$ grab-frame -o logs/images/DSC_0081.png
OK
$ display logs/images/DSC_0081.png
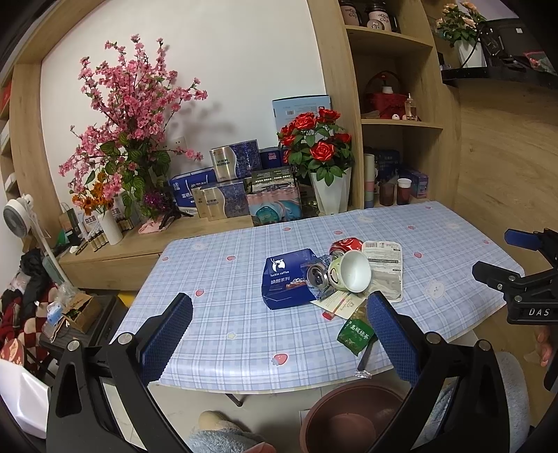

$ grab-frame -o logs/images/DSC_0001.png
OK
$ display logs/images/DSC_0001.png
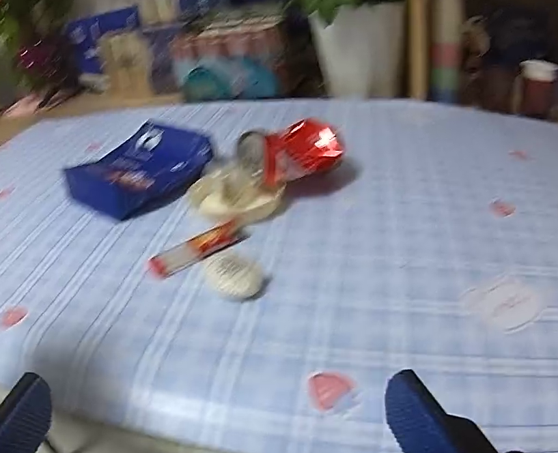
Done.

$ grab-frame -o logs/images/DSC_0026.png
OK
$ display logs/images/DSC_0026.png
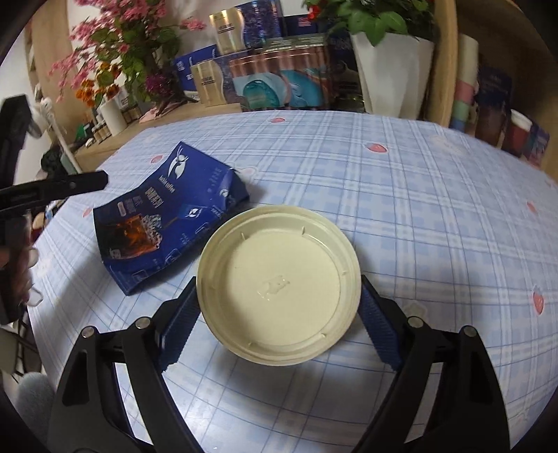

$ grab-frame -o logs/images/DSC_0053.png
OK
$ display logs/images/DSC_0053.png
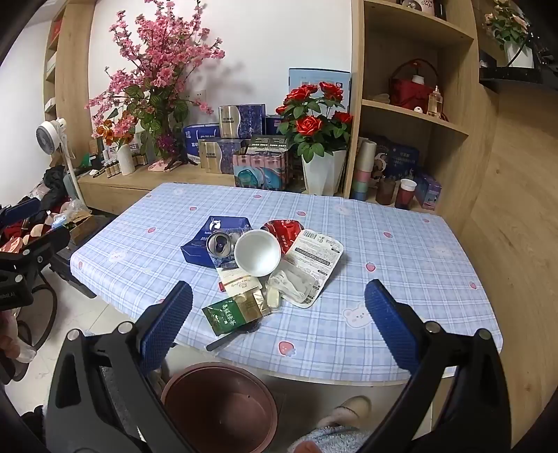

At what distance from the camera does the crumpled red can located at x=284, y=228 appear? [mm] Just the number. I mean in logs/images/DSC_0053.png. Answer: 511
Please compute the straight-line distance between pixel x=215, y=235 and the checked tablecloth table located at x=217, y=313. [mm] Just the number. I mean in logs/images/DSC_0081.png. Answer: 401
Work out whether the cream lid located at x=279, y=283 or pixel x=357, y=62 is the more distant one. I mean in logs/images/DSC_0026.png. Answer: pixel x=357, y=62
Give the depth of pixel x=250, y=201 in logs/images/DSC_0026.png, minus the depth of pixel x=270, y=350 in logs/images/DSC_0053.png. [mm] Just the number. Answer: -102
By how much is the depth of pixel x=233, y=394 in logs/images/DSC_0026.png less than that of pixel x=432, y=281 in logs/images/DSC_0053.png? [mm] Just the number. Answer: 319
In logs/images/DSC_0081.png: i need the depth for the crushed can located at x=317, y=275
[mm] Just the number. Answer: 414
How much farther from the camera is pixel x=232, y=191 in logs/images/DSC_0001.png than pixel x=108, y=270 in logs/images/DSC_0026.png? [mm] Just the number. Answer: 279
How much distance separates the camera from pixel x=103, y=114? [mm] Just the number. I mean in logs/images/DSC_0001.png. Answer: 757
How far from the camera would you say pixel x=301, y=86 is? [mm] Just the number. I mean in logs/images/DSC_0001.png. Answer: 830
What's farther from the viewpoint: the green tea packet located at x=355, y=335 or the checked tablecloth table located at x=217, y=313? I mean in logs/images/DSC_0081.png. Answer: checked tablecloth table
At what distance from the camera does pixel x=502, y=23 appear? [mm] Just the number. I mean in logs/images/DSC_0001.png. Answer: 765
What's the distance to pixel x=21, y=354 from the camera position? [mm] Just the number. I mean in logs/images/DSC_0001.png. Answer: 259
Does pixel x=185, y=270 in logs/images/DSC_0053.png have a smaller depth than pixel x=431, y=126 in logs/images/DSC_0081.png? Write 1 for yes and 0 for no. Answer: 1
